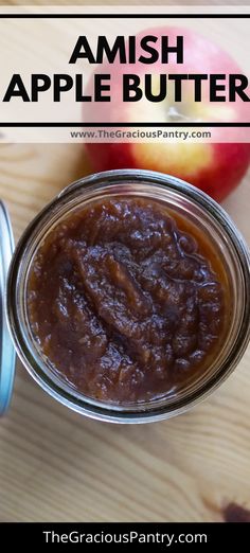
Input: So how far away from us is the apple butter in this picture?
[A] 68.0 centimetres
[B] 33.5 centimetres
Output: B
Input: Estimate the camera's range to the spot at pixel 9,208.
[A] 128.4 centimetres
[B] 84.9 centimetres
[C] 56.2 centimetres
[D] 37.2 centimetres
Output: D
Input: The spot at pixel 154,343 is how far from the camera?
[A] 5.5 centimetres
[B] 33.5 centimetres
[C] 18.3 centimetres
[D] 10.0 centimetres
Output: B
Input: How much is the distance from the apple butter at 127,300 to the spot at pixel 9,208?
[A] 3.3 centimetres
[B] 6.3 centimetres
[C] 23.2 centimetres
[D] 12.0 centimetres
Output: B
